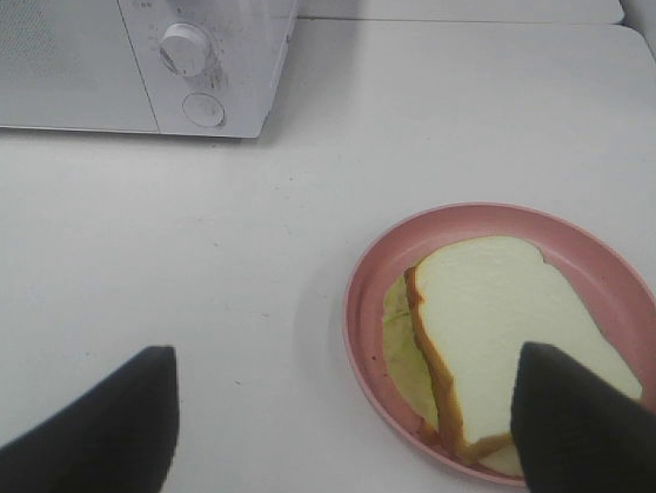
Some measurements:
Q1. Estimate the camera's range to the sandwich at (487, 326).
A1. Looks like 13.8 inches.

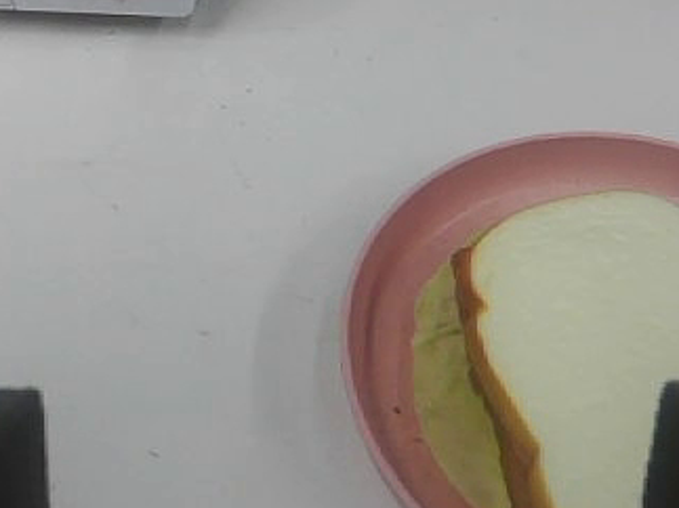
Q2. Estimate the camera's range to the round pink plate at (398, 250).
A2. Looks like 16.7 inches.

